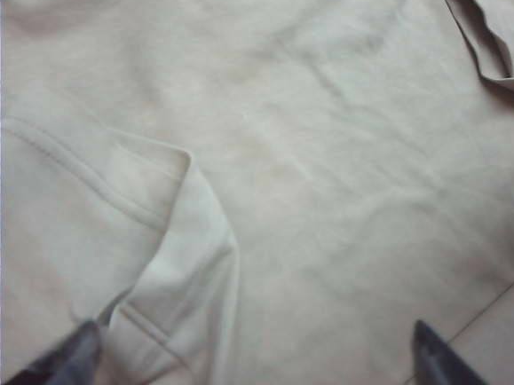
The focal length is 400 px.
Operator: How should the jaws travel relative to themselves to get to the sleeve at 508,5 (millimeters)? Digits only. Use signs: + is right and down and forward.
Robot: [164, -43, 253]
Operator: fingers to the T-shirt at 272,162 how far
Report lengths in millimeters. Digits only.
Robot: 116
